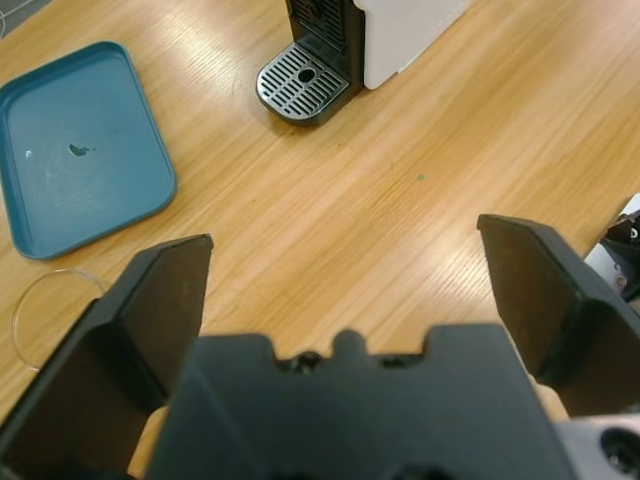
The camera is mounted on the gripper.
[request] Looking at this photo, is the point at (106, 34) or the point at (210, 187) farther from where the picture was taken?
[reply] the point at (106, 34)
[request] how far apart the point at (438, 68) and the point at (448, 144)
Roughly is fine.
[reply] ~97 mm
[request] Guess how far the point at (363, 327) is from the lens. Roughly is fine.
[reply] ~310 mm
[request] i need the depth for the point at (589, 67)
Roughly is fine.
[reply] ~378 mm
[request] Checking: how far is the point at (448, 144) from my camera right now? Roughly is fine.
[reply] ~362 mm
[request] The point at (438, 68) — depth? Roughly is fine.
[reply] ~394 mm
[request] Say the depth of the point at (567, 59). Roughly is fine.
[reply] ~383 mm
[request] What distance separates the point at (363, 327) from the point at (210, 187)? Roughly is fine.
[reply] ~213 mm
